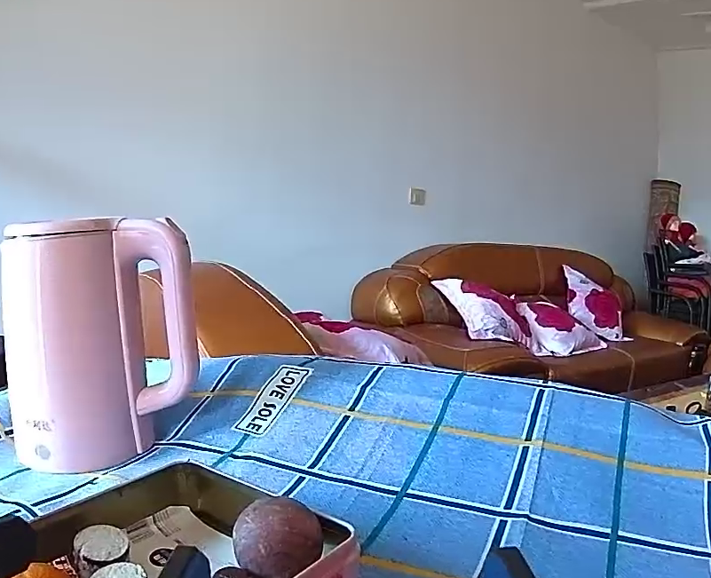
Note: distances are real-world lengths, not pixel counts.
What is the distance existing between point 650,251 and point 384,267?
224.9 centimetres

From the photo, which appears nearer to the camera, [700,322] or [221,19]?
[221,19]

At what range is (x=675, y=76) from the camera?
12.652 feet

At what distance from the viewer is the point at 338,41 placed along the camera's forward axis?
2611 millimetres

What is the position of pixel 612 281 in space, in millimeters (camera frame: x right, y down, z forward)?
(1677, -114, 3312)

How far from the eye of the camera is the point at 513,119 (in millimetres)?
3236

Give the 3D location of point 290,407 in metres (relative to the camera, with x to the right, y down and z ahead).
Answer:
(-0.058, 0.106, 0.481)

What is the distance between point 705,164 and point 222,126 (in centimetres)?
364.3

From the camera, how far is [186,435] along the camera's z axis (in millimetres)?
474

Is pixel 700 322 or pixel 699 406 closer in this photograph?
pixel 699 406

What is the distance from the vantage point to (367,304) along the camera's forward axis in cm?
263.2

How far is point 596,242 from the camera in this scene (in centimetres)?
369.9

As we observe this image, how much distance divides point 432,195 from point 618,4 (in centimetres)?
227.6

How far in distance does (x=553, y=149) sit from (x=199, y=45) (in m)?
2.316

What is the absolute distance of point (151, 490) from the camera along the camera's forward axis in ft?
1.040

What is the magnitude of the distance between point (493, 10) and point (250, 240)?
216.2 cm

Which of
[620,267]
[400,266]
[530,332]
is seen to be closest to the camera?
[530,332]

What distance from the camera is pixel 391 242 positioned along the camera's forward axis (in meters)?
2.878

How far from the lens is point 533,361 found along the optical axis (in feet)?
7.277

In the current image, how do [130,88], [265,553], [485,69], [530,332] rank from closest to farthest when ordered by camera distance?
1. [265,553]
2. [130,88]
3. [530,332]
4. [485,69]

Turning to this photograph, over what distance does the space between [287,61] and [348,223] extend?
2.882 ft

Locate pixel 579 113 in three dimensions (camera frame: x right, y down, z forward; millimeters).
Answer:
(1562, -1323, 3540)

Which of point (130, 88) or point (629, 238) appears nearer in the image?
point (130, 88)
